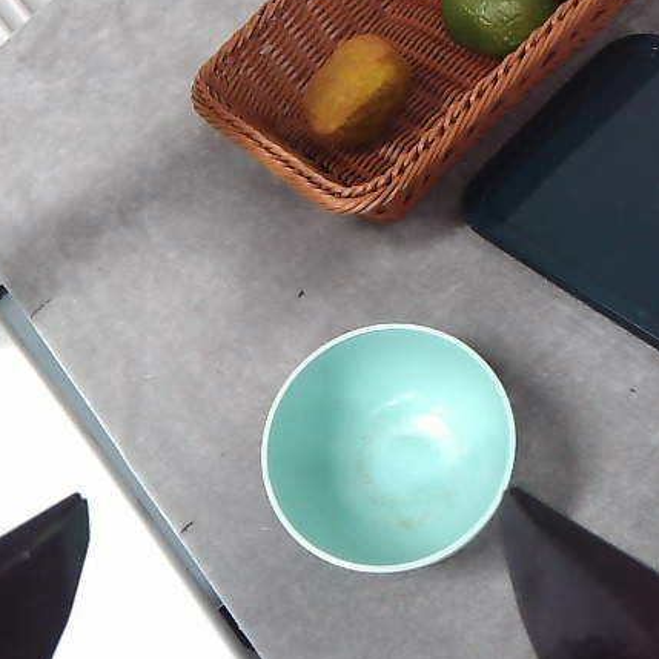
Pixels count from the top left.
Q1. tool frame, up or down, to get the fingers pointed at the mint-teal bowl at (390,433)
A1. Down.

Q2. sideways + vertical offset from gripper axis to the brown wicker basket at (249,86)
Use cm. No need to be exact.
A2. Left 3 centimeters and up 7 centimeters.

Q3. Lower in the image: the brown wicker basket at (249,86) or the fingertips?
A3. The fingertips.

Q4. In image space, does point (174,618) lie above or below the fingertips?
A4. Below.

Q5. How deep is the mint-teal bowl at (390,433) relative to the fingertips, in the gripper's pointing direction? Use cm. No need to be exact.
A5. Approx. 23 centimeters.

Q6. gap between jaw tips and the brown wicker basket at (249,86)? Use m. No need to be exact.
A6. Approx. 0.43 meters.

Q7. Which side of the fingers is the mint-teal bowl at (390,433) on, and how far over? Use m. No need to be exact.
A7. Right 0.05 meters.

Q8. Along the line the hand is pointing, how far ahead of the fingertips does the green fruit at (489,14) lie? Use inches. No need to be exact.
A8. Approx. 14 inches.

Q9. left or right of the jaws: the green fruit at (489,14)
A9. Right.

